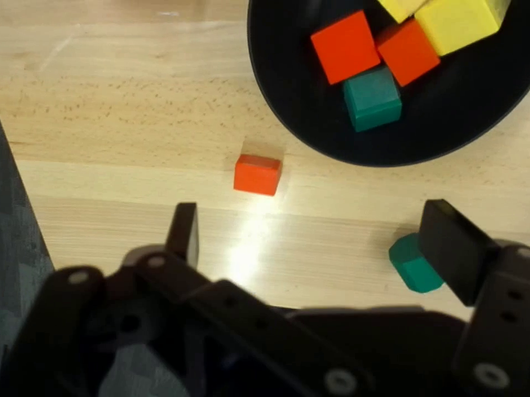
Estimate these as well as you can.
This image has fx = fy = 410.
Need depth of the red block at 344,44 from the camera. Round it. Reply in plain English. The red block at 344,44 has a depth from the camera of 27 cm.
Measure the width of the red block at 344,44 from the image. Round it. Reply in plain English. The physical width of the red block at 344,44 comes out to 4 cm.
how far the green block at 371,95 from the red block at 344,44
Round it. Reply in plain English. The green block at 371,95 and the red block at 344,44 are 4 cm apart.
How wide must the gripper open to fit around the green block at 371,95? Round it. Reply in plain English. Edge to edge, the green block at 371,95 spans 3 cm.
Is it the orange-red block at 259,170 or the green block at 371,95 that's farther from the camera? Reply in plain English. Of the orange-red block at 259,170 and the green block at 371,95, the more remote from the camera is the orange-red block.
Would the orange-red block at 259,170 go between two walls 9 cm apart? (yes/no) Yes.
